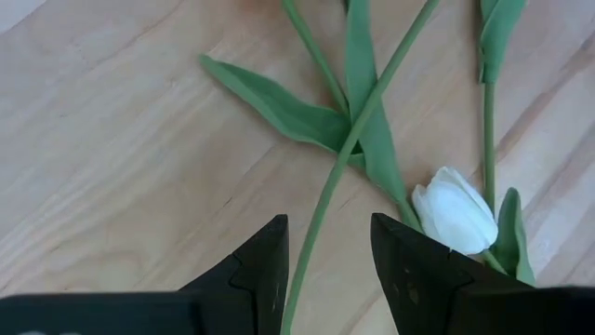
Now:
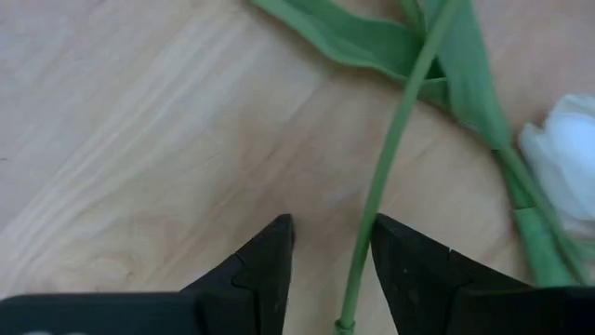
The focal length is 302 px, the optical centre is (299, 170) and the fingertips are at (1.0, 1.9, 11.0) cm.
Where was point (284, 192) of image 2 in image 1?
[239, 230]
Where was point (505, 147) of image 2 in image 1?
[401, 201]
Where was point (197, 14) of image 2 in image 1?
[175, 86]
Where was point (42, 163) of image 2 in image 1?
[21, 204]
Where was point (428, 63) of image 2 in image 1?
[353, 144]
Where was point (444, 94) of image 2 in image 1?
[362, 163]
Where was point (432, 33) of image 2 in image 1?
[357, 123]
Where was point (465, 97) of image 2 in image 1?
[376, 167]
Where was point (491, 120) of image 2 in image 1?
[393, 184]
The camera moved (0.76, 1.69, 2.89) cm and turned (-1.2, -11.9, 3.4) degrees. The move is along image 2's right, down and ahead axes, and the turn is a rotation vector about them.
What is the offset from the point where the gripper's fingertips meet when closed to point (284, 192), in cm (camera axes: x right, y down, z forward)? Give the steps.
In image 1: (239, 230)
Lens distortion: small
Without the rotation = (239, 230) rotated by (1.2, 11.9, -3.4) degrees = (306, 224)
Shift in y = 224 - 192 = 32 px
Pixels from centre = 224 - 170 = 54 px
Depth = (focal length * move down - pixels from centre * move ahead) / shift = (302 * 1.69 - 54 * 2.89) / 32 = (510.38 - 156.06) / 32 = 354.32 / 32 = 11.1 cm
Right of the camera = (x - centre x) * depth / focal length = (284 - 299) * 11.1 / 302 = -0.6 cm
Down from the camera = (y - centre y) * depth / focal length = (192 - 170) * 11.1 / 302 = 0.8 cm
Offset = (right, down, depth) - fingertips = (-0.6, 0.8, 11.1) - (1.0, 1.9, 11.0) = (-1.6, -1.1, 0.1) cm
Between the fingers? maybe
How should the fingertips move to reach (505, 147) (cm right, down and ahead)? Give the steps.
In image 1: (401, 201)
Lens distortion: small
Without the rotation = (401, 201) rotated by (1.2, 11.9, -3.4) degrees = (479, 189)
Shift in y = 189 - 147 = 42 px
Pixels from centre = 189 - 170 = 19 px
Depth = (focal length * move down - pixels from centre * move ahead) / shift = (302 * 1.69 - 19 * 2.89) / 42 = (510.38 - 54.91) / 42 = 455.47 / 42 = 10.8 cm
Right of the camera = (x - centre x) * depth / focal length = (505 - 299) * 10.8 / 302 = 7.4 cm
Down from the camera = (y - centre y) * depth / focal length = (147 - 170) * 10.8 / 302 = -0.8 cm
Offset = (right, down, depth) - fingertips = (7.4, -0.8, 10.8) - (1.0, 1.9, 11.0) = (6.4, -2.7, -0.2) cm
Between the fingers? no
